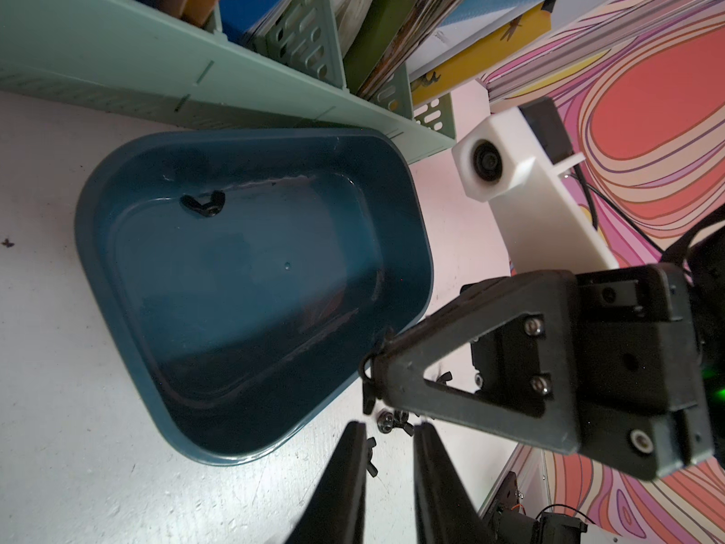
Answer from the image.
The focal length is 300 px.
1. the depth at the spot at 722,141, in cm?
44.8
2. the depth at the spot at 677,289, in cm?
10.1
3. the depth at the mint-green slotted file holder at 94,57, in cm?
14.5
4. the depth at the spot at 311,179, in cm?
28.2
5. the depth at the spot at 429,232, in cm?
42.0
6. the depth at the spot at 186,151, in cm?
16.5
